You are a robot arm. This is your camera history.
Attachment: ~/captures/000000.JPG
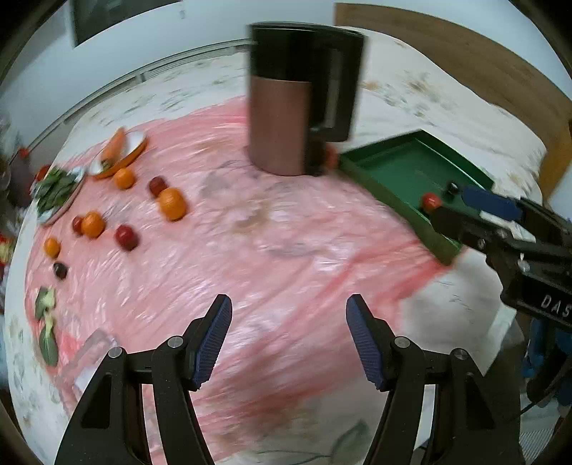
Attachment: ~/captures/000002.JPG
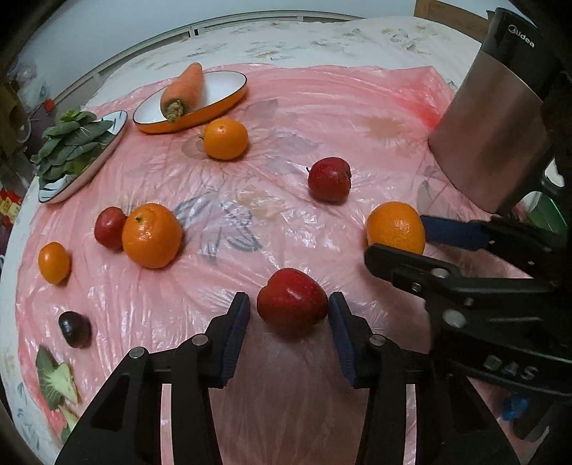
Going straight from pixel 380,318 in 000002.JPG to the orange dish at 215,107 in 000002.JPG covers 25.9 cm.
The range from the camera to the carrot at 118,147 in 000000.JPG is 35.3 cm.
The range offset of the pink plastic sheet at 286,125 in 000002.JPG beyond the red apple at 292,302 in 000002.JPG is 10.4 cm.
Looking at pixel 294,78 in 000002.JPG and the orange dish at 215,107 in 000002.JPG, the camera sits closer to the orange dish at 215,107 in 000002.JPG.
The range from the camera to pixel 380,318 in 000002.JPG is 11.3 cm.
